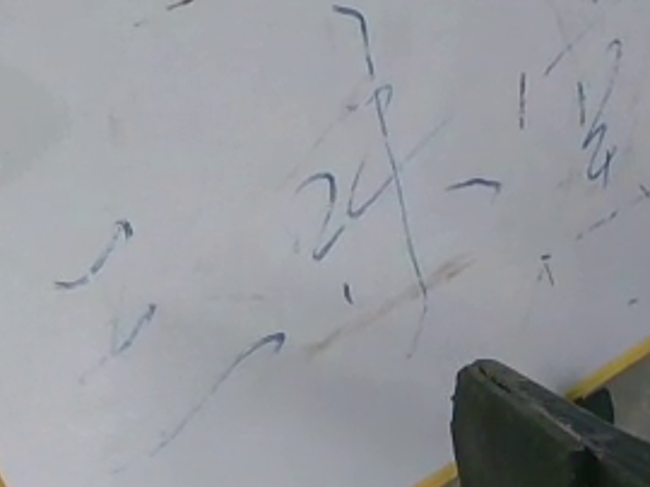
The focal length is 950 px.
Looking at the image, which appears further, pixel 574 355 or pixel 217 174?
pixel 574 355

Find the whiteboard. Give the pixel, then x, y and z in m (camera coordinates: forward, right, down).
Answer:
(335, 148), at (0.263, 0.002, -0.026)

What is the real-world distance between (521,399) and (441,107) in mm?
163

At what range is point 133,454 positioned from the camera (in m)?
0.259

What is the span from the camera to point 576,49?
0.975 feet

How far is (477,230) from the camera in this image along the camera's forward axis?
30.0 cm

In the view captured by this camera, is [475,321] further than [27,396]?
Yes

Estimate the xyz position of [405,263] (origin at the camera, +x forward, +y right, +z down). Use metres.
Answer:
(0.290, 0.023, 0.006)

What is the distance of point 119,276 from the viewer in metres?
0.240

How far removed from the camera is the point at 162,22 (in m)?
0.226

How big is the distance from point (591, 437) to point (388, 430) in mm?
200

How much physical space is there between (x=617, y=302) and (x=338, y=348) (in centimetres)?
11.4

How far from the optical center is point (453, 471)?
0.329 m

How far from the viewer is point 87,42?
8.56 inches

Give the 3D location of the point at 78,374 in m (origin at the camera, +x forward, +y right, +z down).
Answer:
(0.243, -0.065, 0.035)

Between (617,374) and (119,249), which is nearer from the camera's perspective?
(119,249)

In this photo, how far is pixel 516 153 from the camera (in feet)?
0.979
